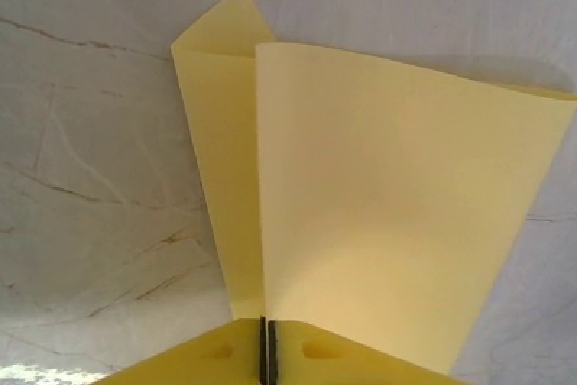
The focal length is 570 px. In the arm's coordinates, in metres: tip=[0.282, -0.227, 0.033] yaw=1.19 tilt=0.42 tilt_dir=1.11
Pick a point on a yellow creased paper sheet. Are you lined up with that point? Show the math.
Yellow creased paper sheet: pixel (392, 190)
Where the gripper would land: (233, 290)
Gap right in the image: about 0.032 m
Gap up in the image: about 0.014 m
Image right, in the arm's axes = (cos(yaw), sin(yaw)) = (cos(1.19), sin(1.19)) = (0.372, 0.928)
Image up, in the arm's axes = (-sin(yaw), cos(yaw)) = (-0.928, 0.372)
Move = gap right * image right + gap up * image up = 0.032 * (0.372, 0.928) + 0.014 * (-0.928, 0.372) = (-0.001, 0.035) m
Goal = tip + move = (0.282, -0.227) + (-0.001, 0.035) = (0.281, -0.192) m
Distance to move = sqrt((-0.001)^2 + 0.035^2) = 0.035 m
Lined up (within 0.02 m)? 0.035 >= 0.02, so no
